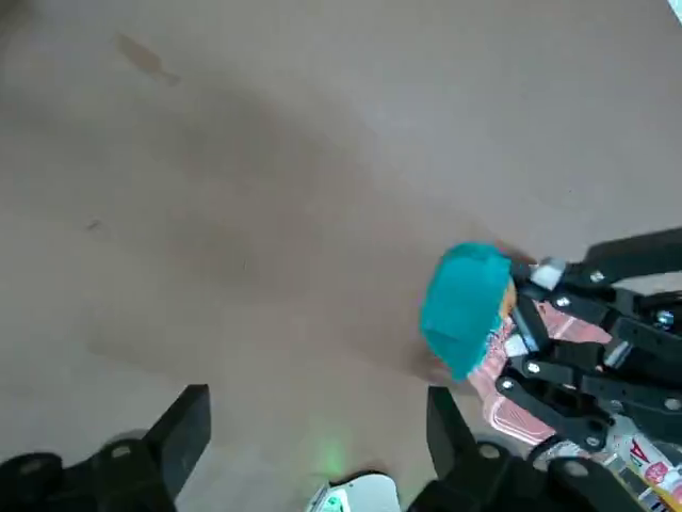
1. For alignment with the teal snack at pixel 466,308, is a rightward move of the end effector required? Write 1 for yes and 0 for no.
1
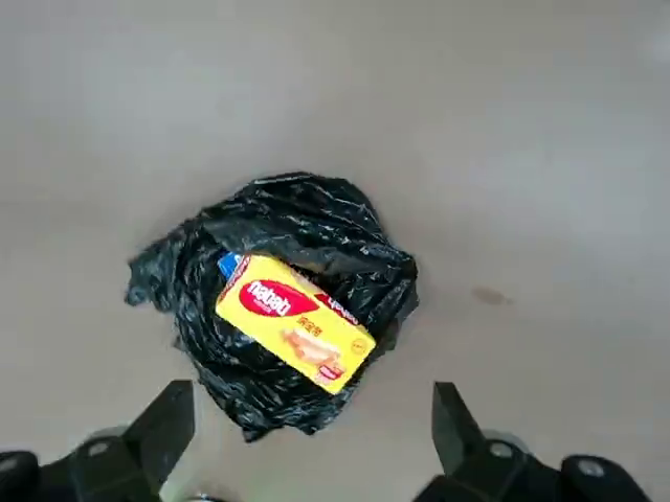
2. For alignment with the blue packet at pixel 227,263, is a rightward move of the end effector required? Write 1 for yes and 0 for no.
0
